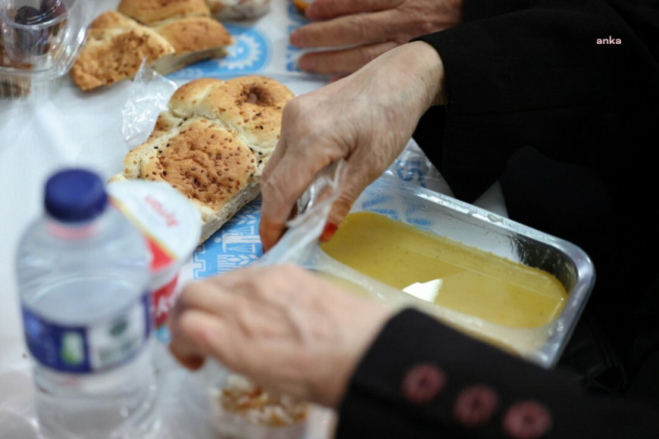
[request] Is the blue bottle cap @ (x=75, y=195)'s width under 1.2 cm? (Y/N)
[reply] N
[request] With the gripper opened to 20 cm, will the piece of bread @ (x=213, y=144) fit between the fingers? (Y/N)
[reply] Y
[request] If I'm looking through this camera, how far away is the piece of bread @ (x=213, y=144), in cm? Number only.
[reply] 78.9
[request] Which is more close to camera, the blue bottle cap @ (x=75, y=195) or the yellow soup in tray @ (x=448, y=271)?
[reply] blue bottle cap
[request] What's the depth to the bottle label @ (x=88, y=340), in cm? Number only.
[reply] 51.5
